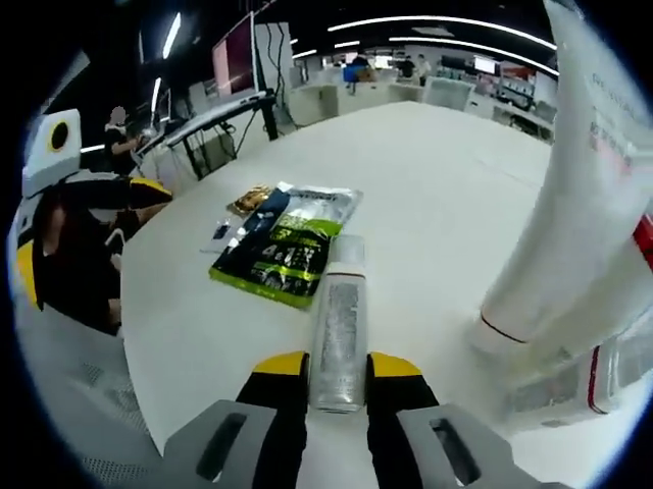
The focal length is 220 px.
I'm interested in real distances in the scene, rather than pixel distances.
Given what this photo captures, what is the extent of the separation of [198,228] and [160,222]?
5.89 inches

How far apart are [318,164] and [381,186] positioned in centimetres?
12.4

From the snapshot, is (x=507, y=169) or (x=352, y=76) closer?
(x=507, y=169)

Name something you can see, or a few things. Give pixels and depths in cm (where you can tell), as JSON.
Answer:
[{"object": "clear red-capped bottle", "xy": [602, 372]}, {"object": "tall white tube", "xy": [576, 173]}, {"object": "seated person", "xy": [112, 127]}, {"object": "round white table", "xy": [429, 173], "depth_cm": 27.3}, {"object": "silvery-white tube", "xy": [338, 324], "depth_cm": 10.9}]

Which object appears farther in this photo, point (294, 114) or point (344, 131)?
point (294, 114)

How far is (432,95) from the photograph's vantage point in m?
1.14

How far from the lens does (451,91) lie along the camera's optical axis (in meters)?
1.10

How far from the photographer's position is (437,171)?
0.912 ft

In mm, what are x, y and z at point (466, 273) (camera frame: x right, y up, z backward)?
(107, -16, -159)

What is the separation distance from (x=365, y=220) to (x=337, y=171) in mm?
125

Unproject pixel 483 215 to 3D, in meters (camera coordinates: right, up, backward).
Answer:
(0.165, 0.045, -0.205)

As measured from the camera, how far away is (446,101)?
1.19 meters

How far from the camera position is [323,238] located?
201mm

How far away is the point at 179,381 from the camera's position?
0.12 m

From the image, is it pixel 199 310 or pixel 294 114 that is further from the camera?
pixel 294 114

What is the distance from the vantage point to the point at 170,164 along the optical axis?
3.698 feet

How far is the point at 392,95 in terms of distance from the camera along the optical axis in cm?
185.2

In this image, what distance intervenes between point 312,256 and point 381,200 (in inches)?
4.25
